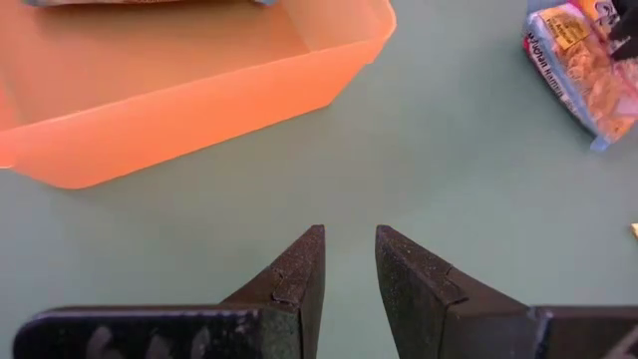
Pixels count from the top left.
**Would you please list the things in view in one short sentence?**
An orange tray, shiny plastic packaging and a dark two-fingered gripper are in view above a grey-green surface.

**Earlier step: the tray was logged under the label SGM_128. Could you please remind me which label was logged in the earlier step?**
The label logged earlier was SGM_128.

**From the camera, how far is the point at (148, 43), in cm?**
18.9

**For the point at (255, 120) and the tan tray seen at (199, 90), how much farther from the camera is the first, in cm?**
5.7

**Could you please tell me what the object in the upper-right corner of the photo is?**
A shiny plastic packet

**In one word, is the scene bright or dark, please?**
Bright

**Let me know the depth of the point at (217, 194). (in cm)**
17.2

